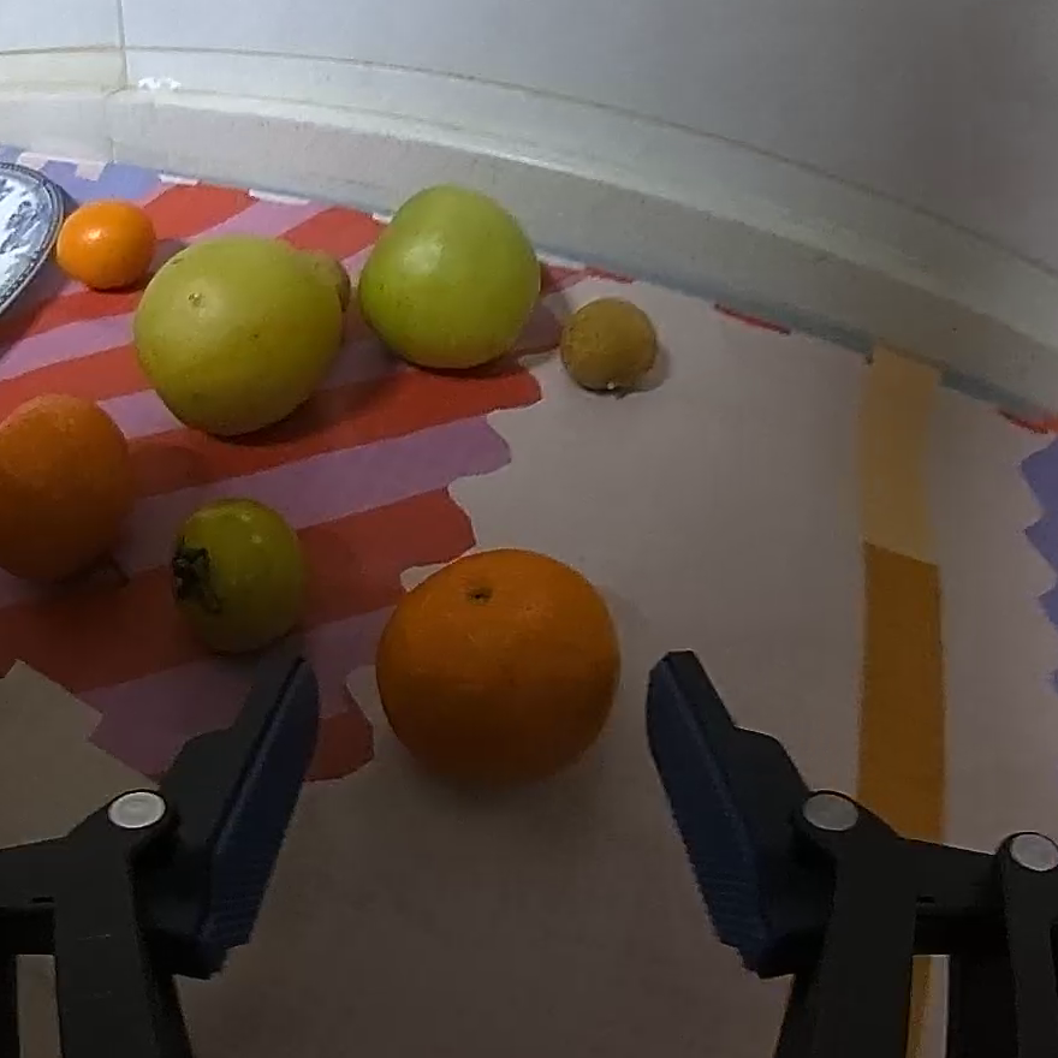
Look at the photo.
Query: Quick one: in the image, is the small brown fruit near (611, 342) down or up from the orange near (499, 682)?
A: down
B: up
Result: B
Query: Based on the photo, is the small brown fruit near (611, 342) narrow enough to grip with fingers that open to 50 millimetres?
A: No
B: Yes
Result: B
Query: Taking the small brown fruit near (611, 342) as the reference, is the orange near (499, 682) closer or farther from the camera's point of view?
A: closer
B: farther
Result: A
